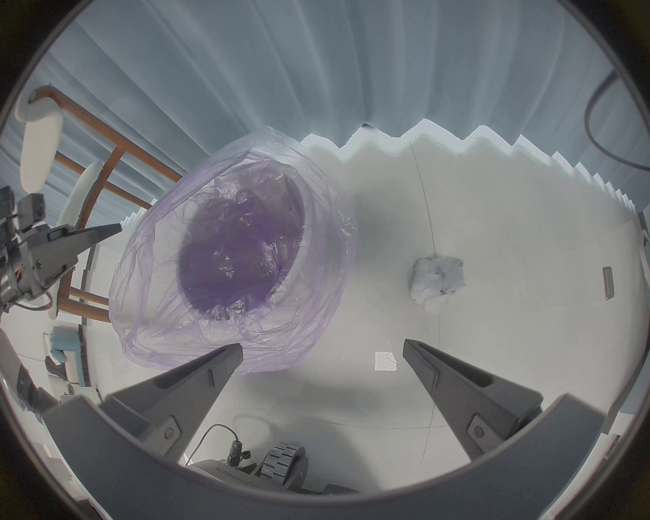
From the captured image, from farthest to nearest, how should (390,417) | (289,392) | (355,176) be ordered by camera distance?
(355,176) > (289,392) > (390,417)

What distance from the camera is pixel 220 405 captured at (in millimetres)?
369

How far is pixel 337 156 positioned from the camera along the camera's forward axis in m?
0.473

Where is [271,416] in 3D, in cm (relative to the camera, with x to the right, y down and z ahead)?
(-13.0, 38.2, 33.3)

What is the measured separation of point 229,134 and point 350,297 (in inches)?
24.28

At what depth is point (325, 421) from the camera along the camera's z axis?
0.307 m

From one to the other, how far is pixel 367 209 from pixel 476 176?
328 mm

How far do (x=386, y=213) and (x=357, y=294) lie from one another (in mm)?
202

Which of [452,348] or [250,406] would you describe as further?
[250,406]

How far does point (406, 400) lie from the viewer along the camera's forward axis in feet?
0.935

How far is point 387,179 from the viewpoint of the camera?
418 mm

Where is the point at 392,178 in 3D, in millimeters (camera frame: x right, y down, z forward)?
(179, -218, 416)

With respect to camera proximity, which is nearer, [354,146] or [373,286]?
[373,286]

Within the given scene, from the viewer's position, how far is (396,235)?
0.381m

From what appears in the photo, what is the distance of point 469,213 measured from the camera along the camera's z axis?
1.120 ft

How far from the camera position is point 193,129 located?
349mm

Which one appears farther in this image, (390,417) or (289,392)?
(289,392)

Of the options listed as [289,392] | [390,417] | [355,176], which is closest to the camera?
[390,417]

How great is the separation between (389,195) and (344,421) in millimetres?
541

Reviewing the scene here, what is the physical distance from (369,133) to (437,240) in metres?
0.397

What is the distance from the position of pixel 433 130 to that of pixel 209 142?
697 mm

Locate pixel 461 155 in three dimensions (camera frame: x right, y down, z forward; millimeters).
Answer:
(394, -305, 374)

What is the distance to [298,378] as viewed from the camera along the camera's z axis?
1.145ft
